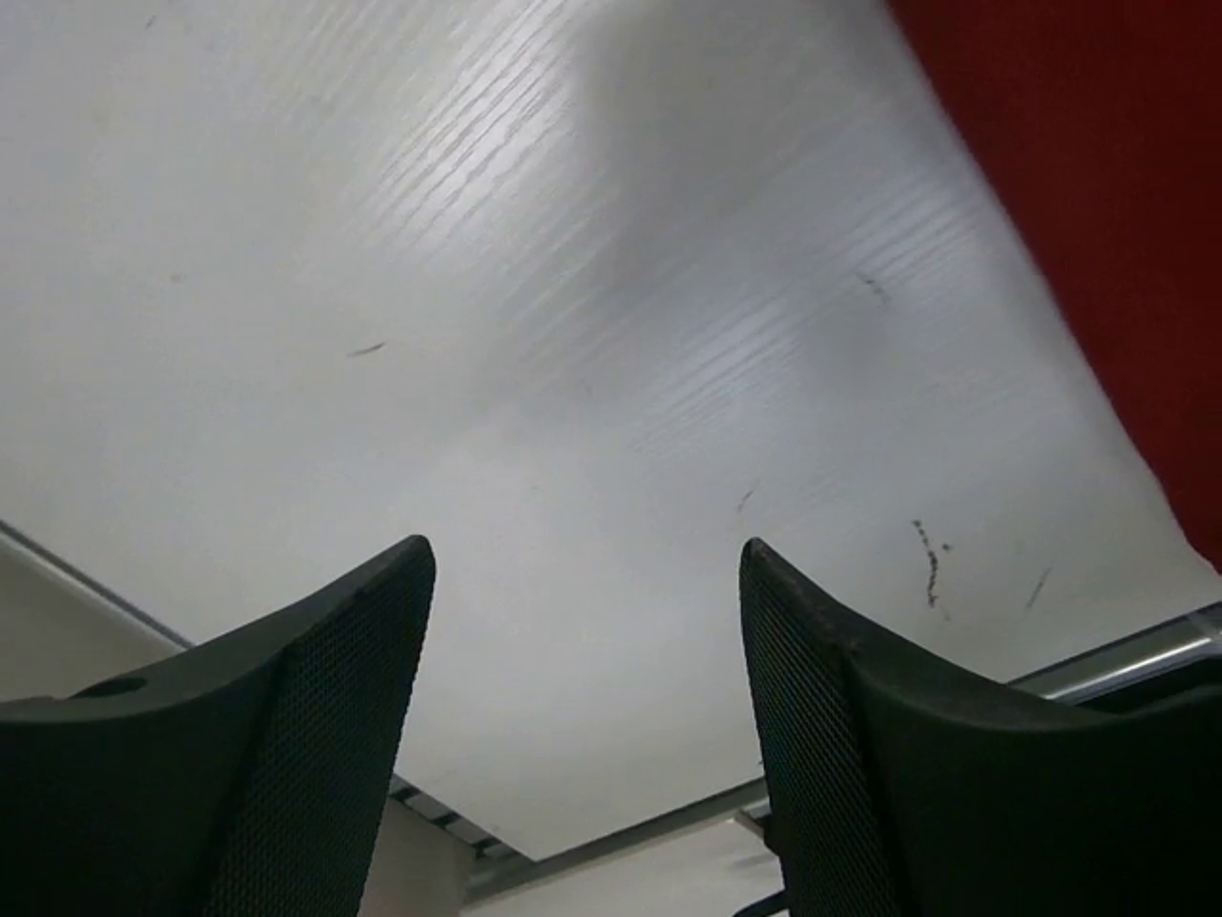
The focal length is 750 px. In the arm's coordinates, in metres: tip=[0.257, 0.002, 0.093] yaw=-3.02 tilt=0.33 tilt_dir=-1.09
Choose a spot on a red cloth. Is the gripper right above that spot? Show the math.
Red cloth: pixel (1083, 104)
Going straight down, the gripper lands at: (626, 367)
Error right in the picture ≈ 0.102 m
Error up in the picture ≈ 0.074 m
Picture right, in the arm's axes = (cos(yaw), sin(yaw)) = (cos(-3.02), sin(-3.02)) = (-0.993, -0.121)
Picture up, in the arm's axes = (-sin(yaw), cos(yaw)) = (0.121, -0.993)
Move = error right × picture right + error up × picture up = 0.102 × (-0.993, -0.121) + 0.074 × (0.121, -0.993) = (-0.092, -0.086) m
New position = tip + move = (0.257, 0.002) + (-0.092, -0.086) = (0.165, -0.084) m
Distance to move = √((-0.092)² + (-0.086)²) = 0.126 m
Lined up (within 0.02 m)? 0.126 ≥ 0.02, so no
